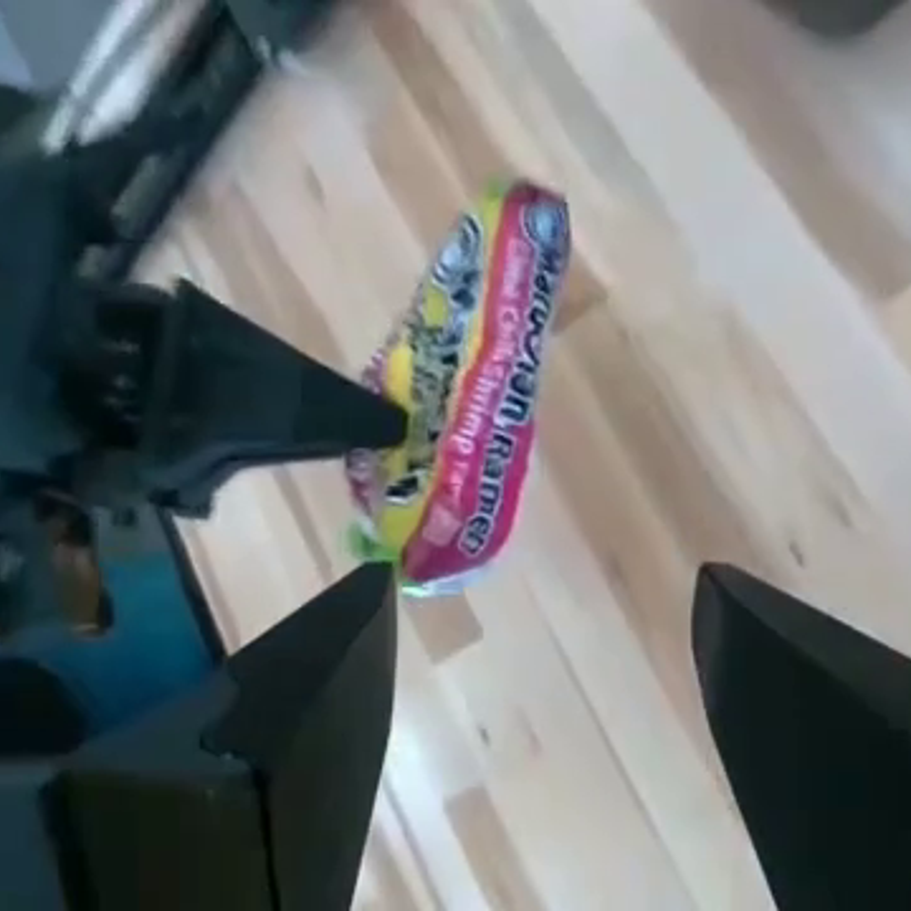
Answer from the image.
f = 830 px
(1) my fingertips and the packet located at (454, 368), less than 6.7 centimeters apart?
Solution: no
